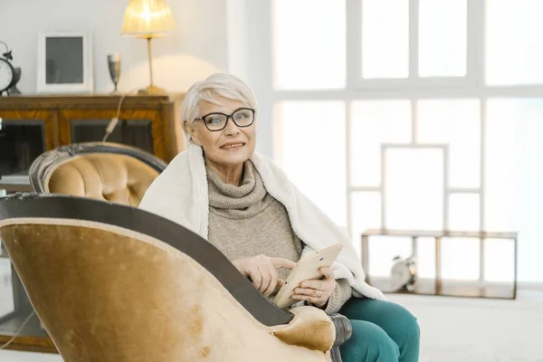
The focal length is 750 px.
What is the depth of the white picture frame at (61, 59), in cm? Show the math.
Opposite edges: (65, 32), (65, 93)
Real size ≈ 27.7 cm
Apparent size = 93 - 32 = 61 px
Depth = focal length × real size / apparent size = 750 × 27.7 / 61 = 340.6 cm
